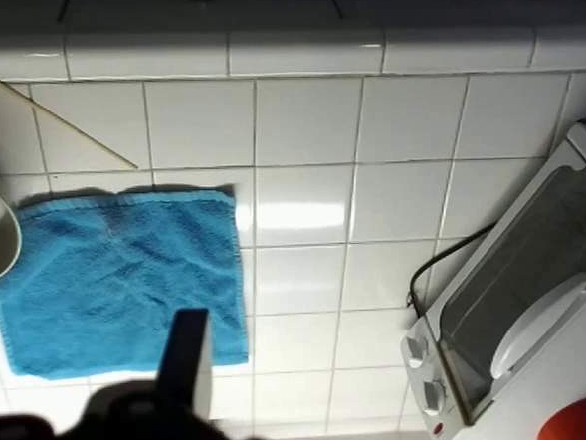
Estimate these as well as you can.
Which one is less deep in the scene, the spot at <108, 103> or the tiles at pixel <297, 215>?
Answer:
I'd say the spot at <108, 103>.
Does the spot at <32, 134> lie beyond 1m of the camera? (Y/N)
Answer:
N
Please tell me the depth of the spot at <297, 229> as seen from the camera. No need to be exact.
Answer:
It's roughly 85cm from the lens.
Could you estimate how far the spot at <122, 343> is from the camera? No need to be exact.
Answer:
I'd say 92cm.
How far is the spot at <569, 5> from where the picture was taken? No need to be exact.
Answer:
It's about 81cm away.
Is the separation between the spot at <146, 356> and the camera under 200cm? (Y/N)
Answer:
Y
